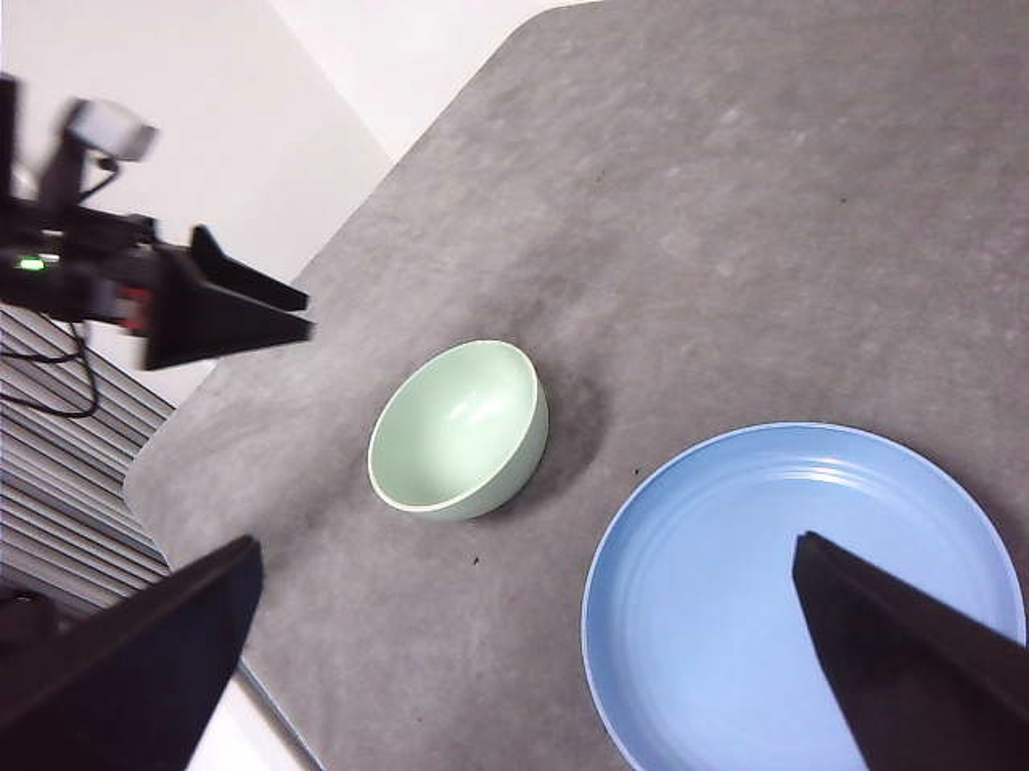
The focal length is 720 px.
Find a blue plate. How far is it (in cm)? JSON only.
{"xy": [701, 667], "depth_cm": 36.3}
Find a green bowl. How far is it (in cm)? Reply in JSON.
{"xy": [459, 437], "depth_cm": 55.1}
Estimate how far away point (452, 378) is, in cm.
56.3
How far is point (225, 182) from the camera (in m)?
1.264
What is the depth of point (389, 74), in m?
1.225
